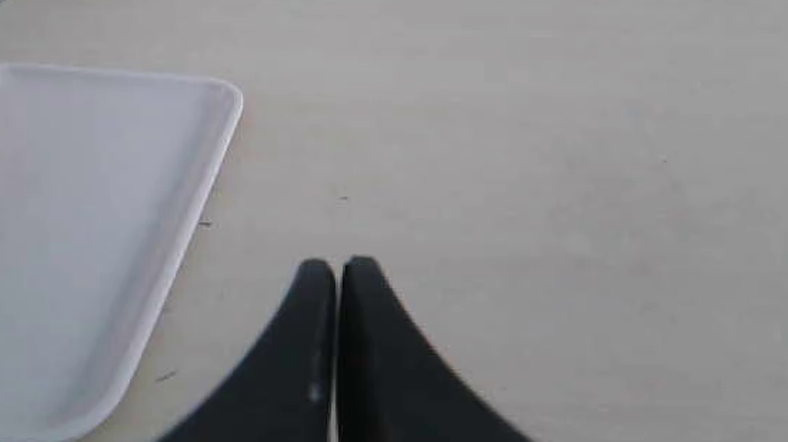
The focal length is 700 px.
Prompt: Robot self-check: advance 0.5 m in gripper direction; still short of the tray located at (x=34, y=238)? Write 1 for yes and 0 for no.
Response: 0

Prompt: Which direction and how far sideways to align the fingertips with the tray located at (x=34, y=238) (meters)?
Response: From here, 0.158 m to the left.

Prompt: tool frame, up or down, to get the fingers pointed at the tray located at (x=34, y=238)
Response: It's down.

